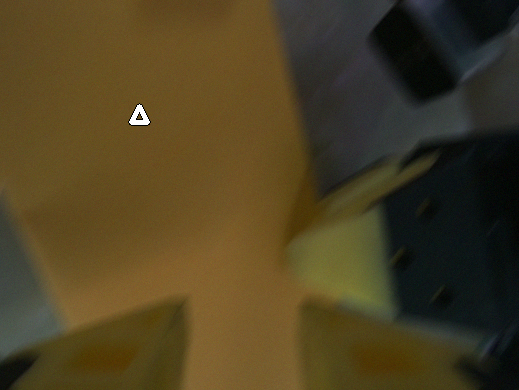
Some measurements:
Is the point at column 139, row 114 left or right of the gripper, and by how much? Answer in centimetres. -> 3.3 centimetres to the left
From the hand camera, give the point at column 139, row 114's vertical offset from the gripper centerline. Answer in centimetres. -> 2.8 centimetres up
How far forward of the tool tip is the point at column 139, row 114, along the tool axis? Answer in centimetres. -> Around 4.8 centimetres
